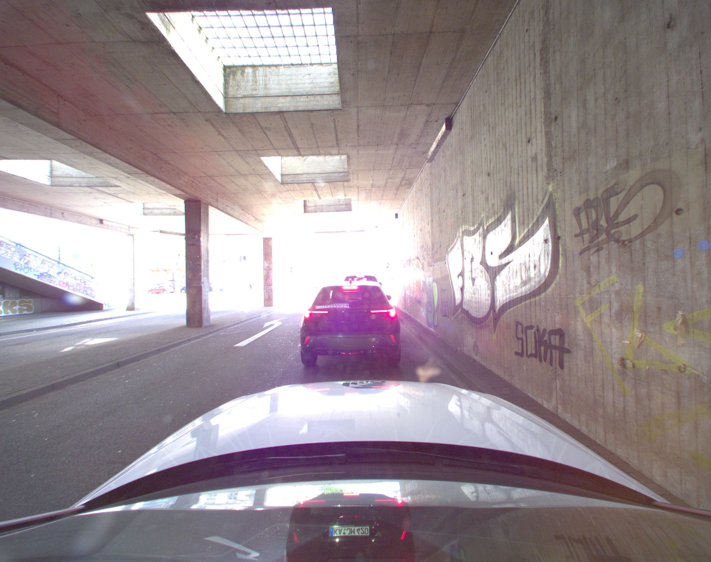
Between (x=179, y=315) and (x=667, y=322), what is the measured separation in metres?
16.3

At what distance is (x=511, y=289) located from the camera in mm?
3583

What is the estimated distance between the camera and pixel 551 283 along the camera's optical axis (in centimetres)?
283

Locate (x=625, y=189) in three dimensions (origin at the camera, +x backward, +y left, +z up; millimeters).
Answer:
(-2034, -2028, 679)

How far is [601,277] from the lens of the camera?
225 cm

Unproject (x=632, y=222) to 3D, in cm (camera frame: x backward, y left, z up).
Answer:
(-200, -204, 42)

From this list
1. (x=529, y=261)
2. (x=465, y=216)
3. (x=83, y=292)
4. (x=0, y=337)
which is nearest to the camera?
(x=529, y=261)

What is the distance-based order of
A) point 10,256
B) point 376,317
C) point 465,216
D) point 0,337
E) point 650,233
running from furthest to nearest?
point 10,256 > point 0,337 > point 465,216 > point 376,317 > point 650,233

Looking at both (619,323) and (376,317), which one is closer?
(619,323)

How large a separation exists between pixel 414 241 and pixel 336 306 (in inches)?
240

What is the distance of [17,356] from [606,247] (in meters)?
10.4

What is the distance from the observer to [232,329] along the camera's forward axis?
8.59m

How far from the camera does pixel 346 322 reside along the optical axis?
4401mm

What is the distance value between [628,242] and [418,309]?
7.30 meters

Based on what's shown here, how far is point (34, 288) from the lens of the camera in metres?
13.3

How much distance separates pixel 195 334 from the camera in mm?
7346

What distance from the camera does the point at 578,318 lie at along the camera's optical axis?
2.49 metres

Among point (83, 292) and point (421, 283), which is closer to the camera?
point (421, 283)

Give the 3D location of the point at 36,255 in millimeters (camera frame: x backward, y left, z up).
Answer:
(-12432, 15154, 1099)

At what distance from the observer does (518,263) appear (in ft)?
11.2

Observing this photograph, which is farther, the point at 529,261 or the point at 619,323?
the point at 529,261

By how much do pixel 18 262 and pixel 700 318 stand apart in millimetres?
19838

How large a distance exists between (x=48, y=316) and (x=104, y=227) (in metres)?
4.89
